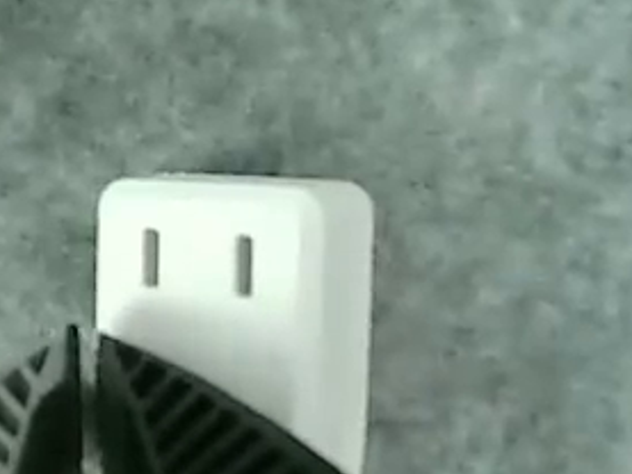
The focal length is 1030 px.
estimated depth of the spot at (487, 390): 6 inches
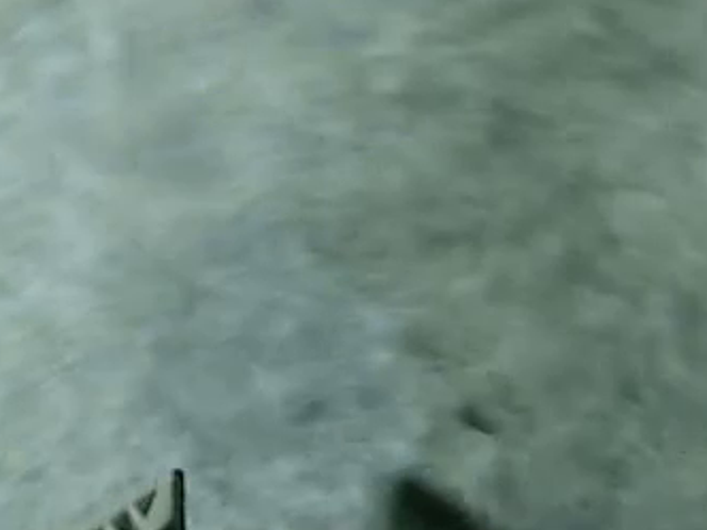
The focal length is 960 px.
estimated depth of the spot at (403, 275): 5 inches
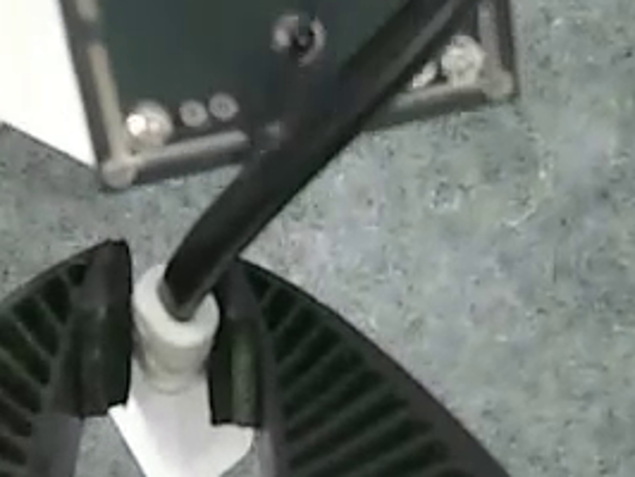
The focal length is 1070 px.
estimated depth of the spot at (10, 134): 9 inches
